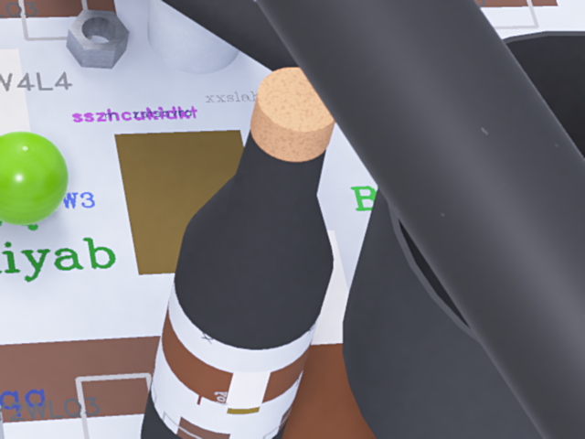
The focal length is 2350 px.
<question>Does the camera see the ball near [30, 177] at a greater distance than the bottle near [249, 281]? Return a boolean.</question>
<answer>true</answer>
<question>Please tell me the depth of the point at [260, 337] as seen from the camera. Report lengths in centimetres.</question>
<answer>about 90.7 cm</answer>
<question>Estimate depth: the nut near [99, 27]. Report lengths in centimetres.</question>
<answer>about 114.8 cm</answer>
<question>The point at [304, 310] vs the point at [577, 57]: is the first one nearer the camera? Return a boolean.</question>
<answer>true</answer>
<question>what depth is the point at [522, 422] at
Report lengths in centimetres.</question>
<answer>about 95.4 cm</answer>
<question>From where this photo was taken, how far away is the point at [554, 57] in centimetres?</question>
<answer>about 105.6 cm</answer>
